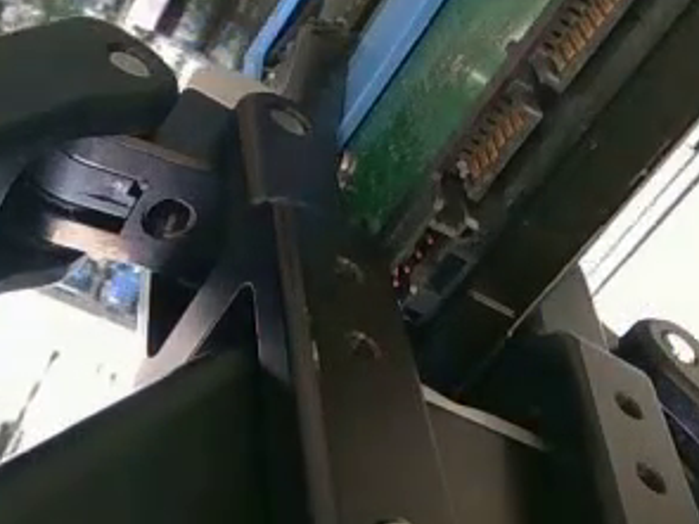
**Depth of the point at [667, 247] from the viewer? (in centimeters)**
55.0 cm

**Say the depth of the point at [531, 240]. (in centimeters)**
10.4 cm

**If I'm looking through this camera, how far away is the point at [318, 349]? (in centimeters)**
7.9 cm

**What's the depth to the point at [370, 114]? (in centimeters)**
12.5 cm

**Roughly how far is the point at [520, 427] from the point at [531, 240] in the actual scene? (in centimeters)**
2.1 cm

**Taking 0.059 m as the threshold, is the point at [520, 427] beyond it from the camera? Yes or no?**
yes

